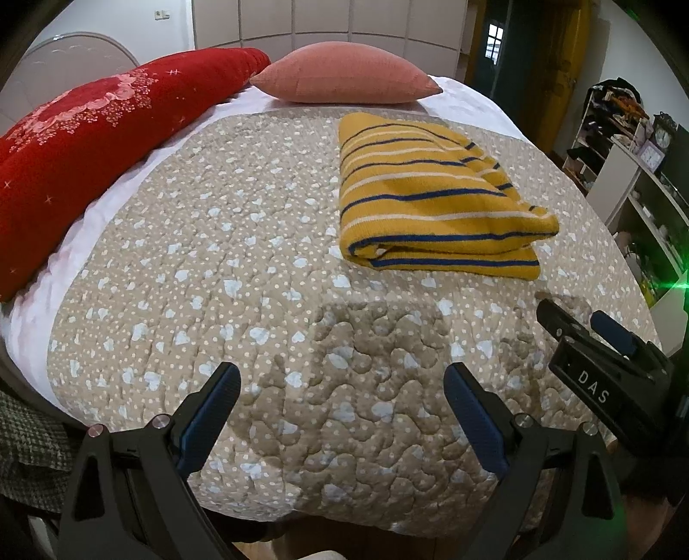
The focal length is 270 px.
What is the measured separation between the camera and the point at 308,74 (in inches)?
16.60

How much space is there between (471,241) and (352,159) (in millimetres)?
136

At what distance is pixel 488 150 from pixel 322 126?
1.056ft

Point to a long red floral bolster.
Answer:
[86,142]

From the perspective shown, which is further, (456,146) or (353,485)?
(456,146)

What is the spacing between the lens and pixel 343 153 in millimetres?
265

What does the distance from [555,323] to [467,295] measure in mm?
82

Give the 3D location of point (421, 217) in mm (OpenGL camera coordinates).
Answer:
(64, 58, -200)

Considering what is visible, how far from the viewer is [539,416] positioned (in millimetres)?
146

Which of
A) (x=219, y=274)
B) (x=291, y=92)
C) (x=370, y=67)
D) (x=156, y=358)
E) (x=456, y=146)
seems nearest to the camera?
(x=156, y=358)

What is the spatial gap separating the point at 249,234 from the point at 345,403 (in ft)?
0.583

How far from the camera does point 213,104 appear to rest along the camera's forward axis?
20.90 inches

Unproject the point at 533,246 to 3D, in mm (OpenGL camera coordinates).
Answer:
(226, 51, -250)

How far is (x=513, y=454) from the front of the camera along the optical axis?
0.181 ft

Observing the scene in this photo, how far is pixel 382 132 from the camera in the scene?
24.7 centimetres

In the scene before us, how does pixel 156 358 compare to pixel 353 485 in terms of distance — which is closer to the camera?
pixel 353 485

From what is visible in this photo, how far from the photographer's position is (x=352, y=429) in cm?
14.7

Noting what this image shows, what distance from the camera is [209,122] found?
48.3 centimetres
